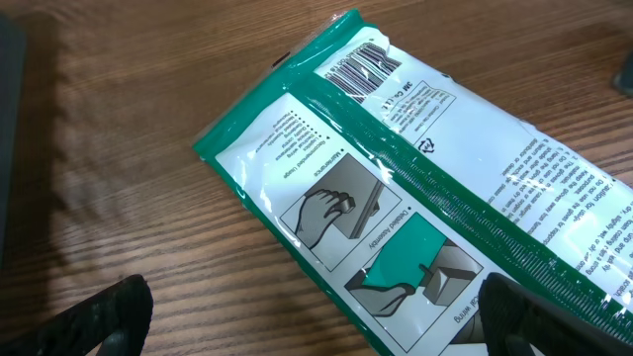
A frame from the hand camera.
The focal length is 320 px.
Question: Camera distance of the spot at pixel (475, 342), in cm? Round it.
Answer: about 13 centimeters

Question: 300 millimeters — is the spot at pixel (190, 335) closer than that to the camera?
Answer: yes

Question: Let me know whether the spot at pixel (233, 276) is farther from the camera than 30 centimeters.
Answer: no

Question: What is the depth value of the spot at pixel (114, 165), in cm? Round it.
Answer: about 21 centimeters

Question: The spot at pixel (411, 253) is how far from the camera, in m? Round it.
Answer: about 0.15 meters

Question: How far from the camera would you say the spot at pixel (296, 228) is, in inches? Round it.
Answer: about 7 inches

